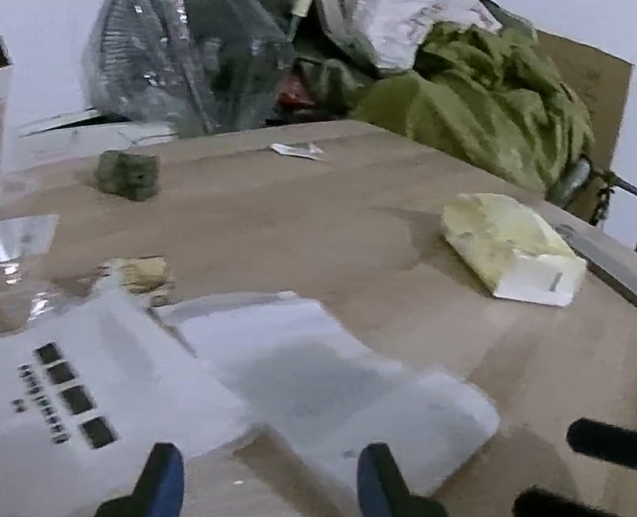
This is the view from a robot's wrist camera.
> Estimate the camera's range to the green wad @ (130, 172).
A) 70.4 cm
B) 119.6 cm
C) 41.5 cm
C
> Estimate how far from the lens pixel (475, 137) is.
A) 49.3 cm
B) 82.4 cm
B
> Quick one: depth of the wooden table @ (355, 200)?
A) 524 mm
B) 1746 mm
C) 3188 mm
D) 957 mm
A
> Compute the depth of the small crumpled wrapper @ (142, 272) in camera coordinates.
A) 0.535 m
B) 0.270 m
B
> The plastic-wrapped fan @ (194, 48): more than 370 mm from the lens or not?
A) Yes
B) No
A
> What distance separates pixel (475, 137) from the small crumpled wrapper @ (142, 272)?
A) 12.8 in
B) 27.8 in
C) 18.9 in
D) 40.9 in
B
